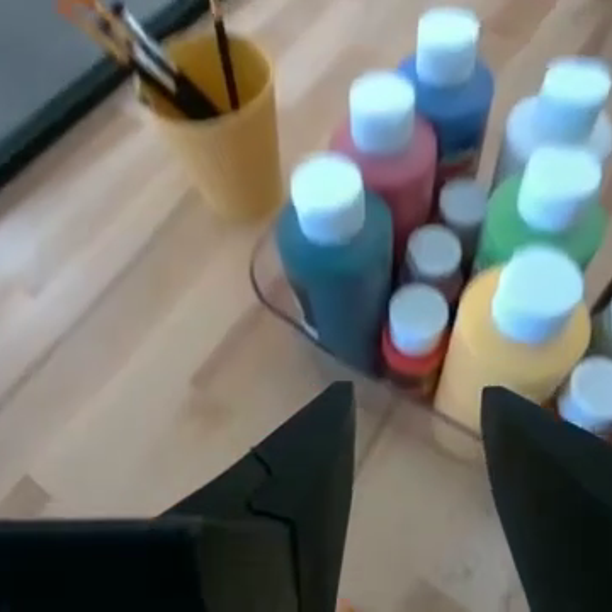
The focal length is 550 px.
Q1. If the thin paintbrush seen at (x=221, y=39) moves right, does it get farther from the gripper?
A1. no

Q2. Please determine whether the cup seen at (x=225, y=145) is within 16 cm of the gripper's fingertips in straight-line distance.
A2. no

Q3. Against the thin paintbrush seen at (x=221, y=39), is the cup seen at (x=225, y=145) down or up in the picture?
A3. down

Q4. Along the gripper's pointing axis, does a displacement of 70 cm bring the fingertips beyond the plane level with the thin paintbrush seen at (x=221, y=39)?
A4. yes

